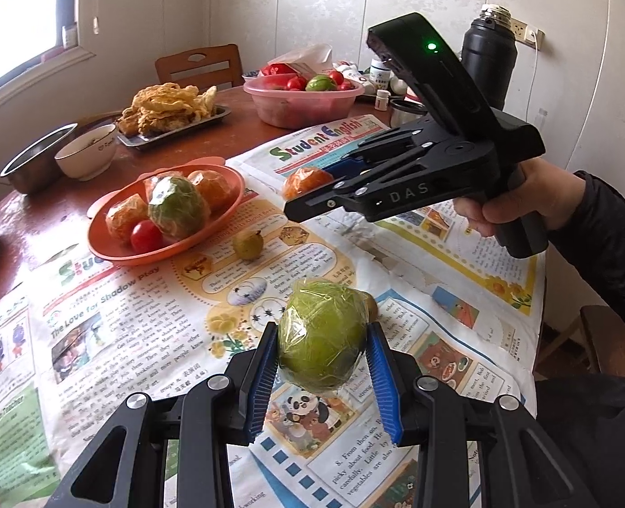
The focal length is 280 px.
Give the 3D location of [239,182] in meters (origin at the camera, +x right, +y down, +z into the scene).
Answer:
(-0.067, -0.066, 0.246)

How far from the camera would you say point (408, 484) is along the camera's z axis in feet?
0.331

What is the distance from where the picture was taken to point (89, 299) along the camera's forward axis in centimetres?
16.9

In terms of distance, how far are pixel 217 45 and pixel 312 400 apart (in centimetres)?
155.1

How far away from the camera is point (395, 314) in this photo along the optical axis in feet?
0.596

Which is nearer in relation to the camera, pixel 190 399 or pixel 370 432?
pixel 190 399

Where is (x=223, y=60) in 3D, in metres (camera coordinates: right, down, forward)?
(-0.417, -0.894, 1.014)

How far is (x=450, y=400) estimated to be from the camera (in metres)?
0.063

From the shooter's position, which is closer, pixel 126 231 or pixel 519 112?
pixel 126 231

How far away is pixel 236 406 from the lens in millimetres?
70

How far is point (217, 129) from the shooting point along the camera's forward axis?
42.7 centimetres

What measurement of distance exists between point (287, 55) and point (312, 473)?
630 mm

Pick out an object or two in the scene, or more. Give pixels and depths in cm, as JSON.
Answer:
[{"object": "red tomato", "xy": [145, 237], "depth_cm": 19.5}, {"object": "black flask", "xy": [489, 61], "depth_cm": 31.1}]

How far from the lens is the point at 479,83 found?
34.8 cm

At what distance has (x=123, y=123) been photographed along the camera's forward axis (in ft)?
1.407

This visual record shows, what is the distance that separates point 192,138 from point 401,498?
1.645 ft

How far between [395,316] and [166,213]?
17.8 centimetres

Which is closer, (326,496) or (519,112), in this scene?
(326,496)
